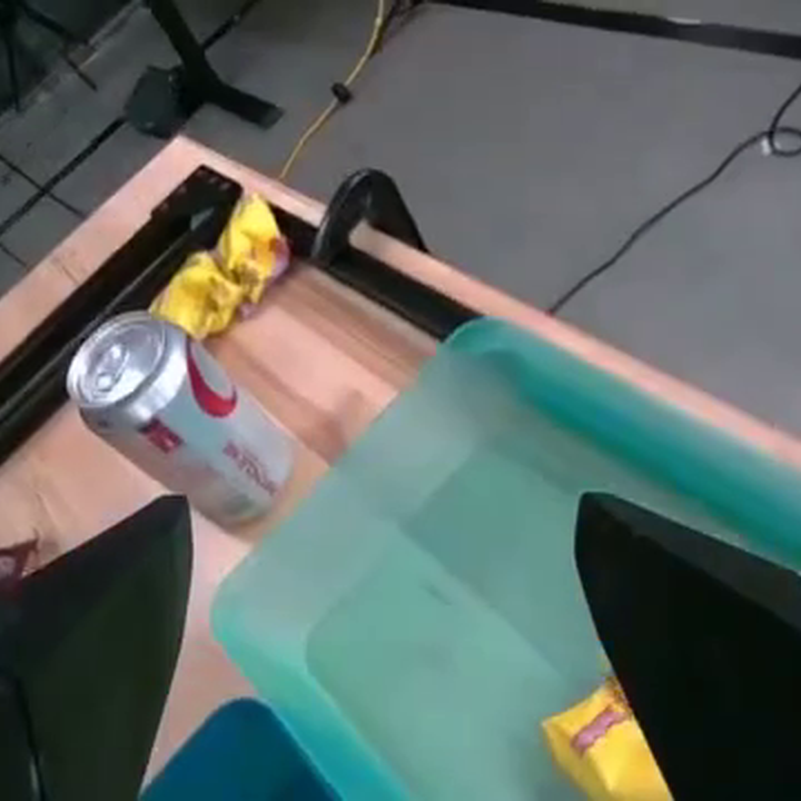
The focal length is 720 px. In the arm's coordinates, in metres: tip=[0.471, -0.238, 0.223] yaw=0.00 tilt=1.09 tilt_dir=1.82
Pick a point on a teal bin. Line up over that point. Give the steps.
Teal bin: pixel (403, 624)
Going straight down, the gripper lands at: (610, 794)
Offset right in the image ≈ -0.075 m
Offset up in the image ≈ 0.077 m
Image right, in the arm's axes = (cos(yaw), sin(yaw)) = (cos(0.00), sin(0.00)) = (1.000, 0.000)
Image up, in the arm's axes = (-sin(yaw), cos(yaw)) = (0.000, 1.000)
Move = offset right × image right + offset up × image up = -0.075 × (1.000, 0.000) + 0.077 × (0.000, 1.000) = (-0.075, 0.077) m
Target = tip + move = (0.471, -0.238) + (-0.075, 0.077) = (0.396, -0.161) m
Distance to move = √((-0.075)² + 0.077²) = 0.107 m
Already lined up (within 0.02 m)? 0.107 ≥ 0.02, so no
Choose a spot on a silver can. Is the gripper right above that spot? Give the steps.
Silver can: pixel (161, 401)
Going straight down, the gripper lands at: (610, 794)
Offset right in the image ≈ -0.142 m
Offset up in the image ≈ 0.148 m
Image right, in the arm's axes = (cos(yaw), sin(yaw)) = (cos(0.00), sin(0.00)) = (1.000, 0.000)
Image up, in the arm's axes = (-sin(yaw), cos(yaw)) = (0.000, 1.000)
Move = offset right × image right + offset up × image up = -0.142 × (1.000, 0.000) + 0.148 × (0.000, 1.000) = (-0.142, 0.148) m
Target = tip + move = (0.471, -0.238) + (-0.142, 0.148) = (0.329, -0.090) m
Distance to move = √((-0.142)² + 0.148²) = 0.205 m
Lined up (within 0.02 m)? 0.205 ≥ 0.02, so no
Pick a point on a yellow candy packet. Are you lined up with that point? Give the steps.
Yellow candy packet: pixel (219, 281)
Going straight down, the gripper lands at: (610, 794)
Offset right in the image ≈ -0.182 m
Offset up in the image ≈ 0.329 m
Image right, in the arm's axes = (cos(yaw), sin(yaw)) = (cos(0.00), sin(0.00)) = (1.000, 0.000)
Image up, in the arm's axes = (-sin(yaw), cos(yaw)) = (0.000, 1.000)
Move = offset right × image right + offset up × image up = -0.182 × (1.000, 0.000) + 0.329 × (0.000, 1.000) = (-0.182, 0.329) m
Target = tip + move = (0.471, -0.238) + (-0.182, 0.329) = (0.289, 0.091) m
Distance to move = √((-0.182)² + 0.329²) = 0.376 m
Lined up (within 0.02 m)? 0.376 ≥ 0.02, so no
